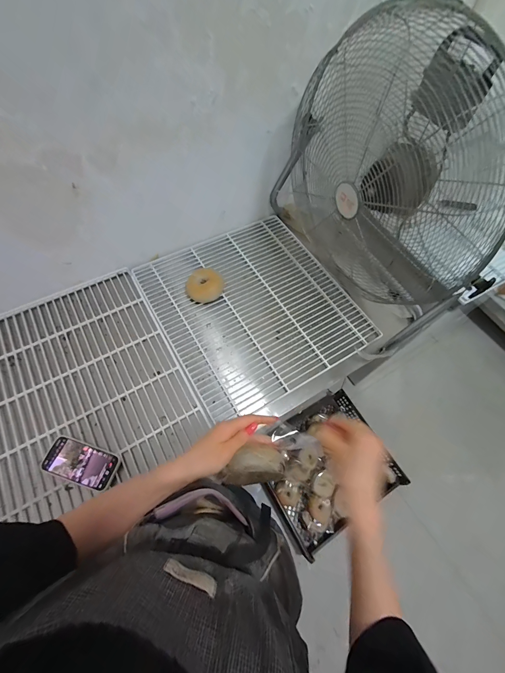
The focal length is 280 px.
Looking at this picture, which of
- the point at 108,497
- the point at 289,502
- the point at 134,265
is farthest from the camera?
the point at 289,502

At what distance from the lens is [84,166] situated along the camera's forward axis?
1.904ft

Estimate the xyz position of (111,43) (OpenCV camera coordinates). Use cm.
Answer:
(-21.7, -45.2, 43.4)

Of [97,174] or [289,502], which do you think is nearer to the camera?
[97,174]

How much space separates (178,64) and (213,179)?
10.95 inches

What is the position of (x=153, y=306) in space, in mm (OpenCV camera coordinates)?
(-281, -84, 797)

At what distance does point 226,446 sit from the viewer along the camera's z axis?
1.181 ft

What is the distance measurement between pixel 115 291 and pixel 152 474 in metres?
0.63

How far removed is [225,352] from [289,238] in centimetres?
45.7

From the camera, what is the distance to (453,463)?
1948mm

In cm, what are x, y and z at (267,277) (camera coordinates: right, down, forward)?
(4.6, -18.2, 86.9)

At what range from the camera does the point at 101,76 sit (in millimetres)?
484

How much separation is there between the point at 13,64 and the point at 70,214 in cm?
29.8

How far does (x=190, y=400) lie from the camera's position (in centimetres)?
68.4

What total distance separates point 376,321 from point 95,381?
809 mm

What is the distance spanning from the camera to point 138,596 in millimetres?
238

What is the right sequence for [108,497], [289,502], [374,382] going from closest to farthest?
[108,497] → [289,502] → [374,382]

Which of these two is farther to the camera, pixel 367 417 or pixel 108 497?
pixel 367 417

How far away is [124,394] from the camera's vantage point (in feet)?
2.24

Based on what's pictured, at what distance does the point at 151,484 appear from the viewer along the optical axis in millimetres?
334

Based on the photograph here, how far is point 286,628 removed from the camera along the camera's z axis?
11.63 inches

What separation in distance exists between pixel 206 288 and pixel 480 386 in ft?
6.24

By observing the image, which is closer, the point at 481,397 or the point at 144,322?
the point at 144,322
